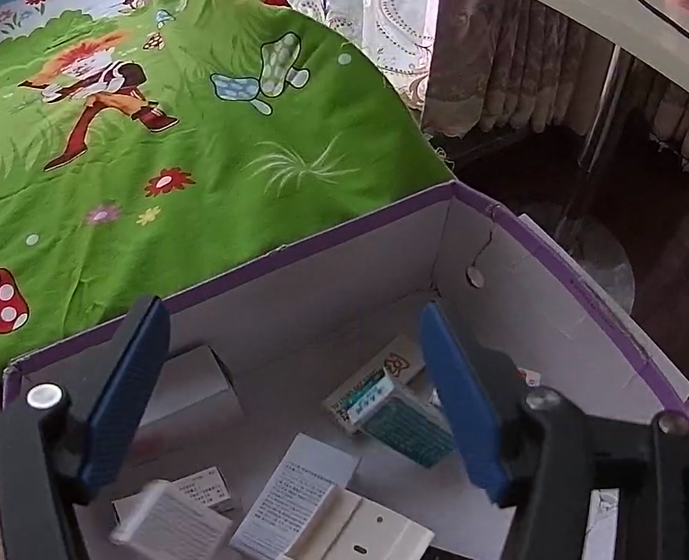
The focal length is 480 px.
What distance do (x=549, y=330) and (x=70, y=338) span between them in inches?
10.97

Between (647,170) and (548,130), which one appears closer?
(548,130)

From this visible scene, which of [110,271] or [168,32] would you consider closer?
[110,271]

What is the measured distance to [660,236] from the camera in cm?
116.7

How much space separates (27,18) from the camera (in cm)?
50.0

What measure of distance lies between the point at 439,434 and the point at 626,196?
1.29 metres

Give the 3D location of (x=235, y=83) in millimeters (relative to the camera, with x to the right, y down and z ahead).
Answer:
(-91, -163, 370)

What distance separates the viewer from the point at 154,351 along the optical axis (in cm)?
10.2

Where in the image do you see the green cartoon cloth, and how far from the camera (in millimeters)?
(103,175), 317 millimeters

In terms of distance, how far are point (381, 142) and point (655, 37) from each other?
21.9 centimetres

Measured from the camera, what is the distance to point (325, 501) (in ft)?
0.82

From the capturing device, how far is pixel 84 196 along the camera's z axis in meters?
0.30

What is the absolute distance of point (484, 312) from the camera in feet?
1.12

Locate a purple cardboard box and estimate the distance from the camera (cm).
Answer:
[619, 322], 23.2 cm

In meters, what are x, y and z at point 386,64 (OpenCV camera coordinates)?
(0.097, -0.457, 0.954)

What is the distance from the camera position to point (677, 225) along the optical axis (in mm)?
1186

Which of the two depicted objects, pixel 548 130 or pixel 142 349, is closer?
pixel 142 349

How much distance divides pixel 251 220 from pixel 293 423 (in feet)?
0.46

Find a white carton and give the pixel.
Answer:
[173, 529]

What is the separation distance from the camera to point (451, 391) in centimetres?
9.5
